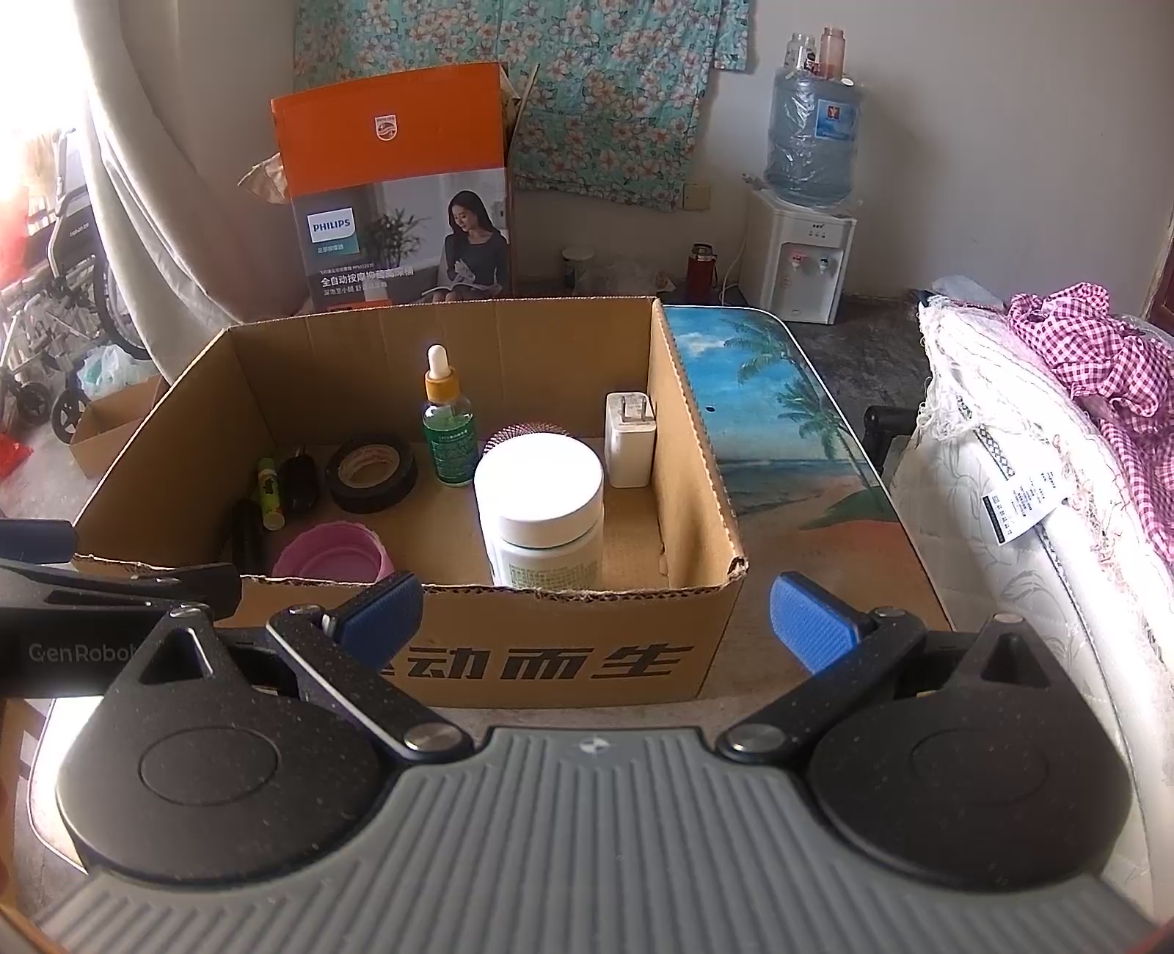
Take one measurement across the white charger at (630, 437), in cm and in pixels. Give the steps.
Actual span ≈ 6.6 cm
Edge pixels: (630, 392), (630, 488)
Apparent span = 488 - 392 = 96 px
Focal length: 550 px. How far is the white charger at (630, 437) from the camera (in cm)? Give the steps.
Depth = focal length × actual span / apparent span = 550 × 6.6 / 96 = 37.8 cm
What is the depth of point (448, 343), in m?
0.368
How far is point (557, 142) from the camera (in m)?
1.512
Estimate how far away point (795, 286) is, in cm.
155.8
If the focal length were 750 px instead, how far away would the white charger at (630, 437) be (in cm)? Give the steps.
Depth = focal length × actual span / apparent span = 750 × 6.6 / 96 = 51.6 cm
